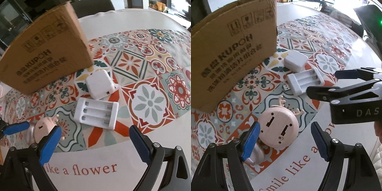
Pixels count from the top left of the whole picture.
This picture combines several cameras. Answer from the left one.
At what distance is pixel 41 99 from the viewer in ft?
0.708

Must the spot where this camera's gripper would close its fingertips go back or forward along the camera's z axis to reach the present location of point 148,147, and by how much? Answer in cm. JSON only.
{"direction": "back", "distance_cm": 6.4}

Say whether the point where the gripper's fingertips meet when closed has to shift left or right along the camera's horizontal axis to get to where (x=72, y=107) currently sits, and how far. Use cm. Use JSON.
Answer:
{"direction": "left", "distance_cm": 4.9}

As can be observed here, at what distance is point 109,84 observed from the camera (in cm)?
14.8

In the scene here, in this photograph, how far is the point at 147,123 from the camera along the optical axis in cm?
13.5

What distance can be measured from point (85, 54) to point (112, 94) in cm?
9.4

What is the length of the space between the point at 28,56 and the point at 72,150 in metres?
0.200

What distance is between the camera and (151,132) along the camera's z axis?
0.127 meters

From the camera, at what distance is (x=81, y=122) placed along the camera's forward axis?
154 mm

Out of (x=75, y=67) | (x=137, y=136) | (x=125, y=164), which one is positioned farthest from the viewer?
(x=75, y=67)

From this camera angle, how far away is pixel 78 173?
0.422ft

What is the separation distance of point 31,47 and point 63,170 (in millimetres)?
248

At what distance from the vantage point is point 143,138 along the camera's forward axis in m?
0.076

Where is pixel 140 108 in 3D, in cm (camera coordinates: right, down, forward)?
(8.0, 2.1, 14.8)

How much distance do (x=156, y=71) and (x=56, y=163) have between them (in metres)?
0.301

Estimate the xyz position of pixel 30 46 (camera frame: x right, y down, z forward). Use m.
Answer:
(-0.108, -0.085, 0.107)

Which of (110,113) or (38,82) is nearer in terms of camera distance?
(110,113)

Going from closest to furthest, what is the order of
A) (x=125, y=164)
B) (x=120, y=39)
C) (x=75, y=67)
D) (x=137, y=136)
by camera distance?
(x=137, y=136)
(x=125, y=164)
(x=75, y=67)
(x=120, y=39)

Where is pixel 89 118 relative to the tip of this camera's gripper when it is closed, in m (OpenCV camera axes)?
(-0.011, -0.005, 0.029)

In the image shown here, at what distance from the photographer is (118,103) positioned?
0.147 meters

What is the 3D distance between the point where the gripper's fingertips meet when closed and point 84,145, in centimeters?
5.6

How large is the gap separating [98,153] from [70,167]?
72 millimetres

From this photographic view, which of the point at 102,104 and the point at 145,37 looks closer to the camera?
the point at 102,104

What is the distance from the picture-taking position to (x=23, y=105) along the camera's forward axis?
23.4cm

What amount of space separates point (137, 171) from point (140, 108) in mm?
120

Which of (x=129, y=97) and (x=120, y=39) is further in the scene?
(x=120, y=39)

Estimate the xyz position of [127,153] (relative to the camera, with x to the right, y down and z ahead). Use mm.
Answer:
(56, 98, 125)
